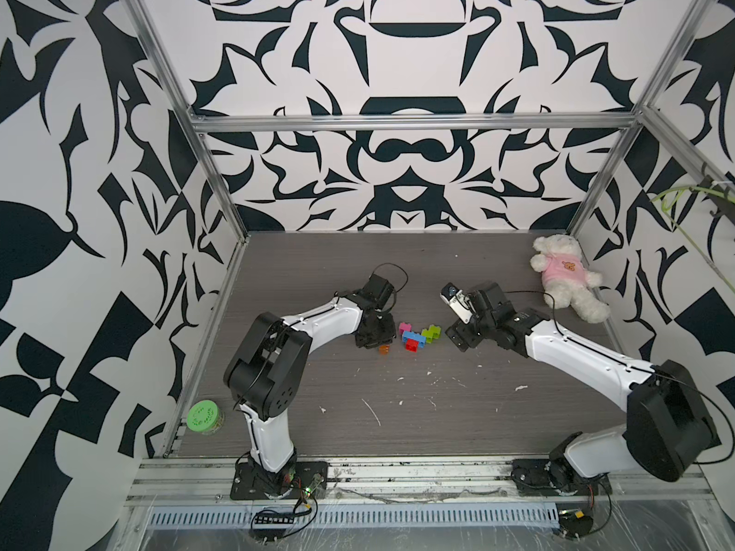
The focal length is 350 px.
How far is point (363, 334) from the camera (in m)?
0.80
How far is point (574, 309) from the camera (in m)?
0.99
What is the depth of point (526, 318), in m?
0.63
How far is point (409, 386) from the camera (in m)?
0.89
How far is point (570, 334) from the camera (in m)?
0.56
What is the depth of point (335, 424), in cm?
85.1
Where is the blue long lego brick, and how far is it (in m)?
(421, 340), 0.938 m
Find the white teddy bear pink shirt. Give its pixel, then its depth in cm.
(557, 258), 104.3 cm
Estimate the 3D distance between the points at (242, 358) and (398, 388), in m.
0.48
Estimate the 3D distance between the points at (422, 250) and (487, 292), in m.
0.52
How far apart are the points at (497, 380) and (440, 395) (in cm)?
15.6
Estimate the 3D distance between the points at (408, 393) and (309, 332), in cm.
43.8
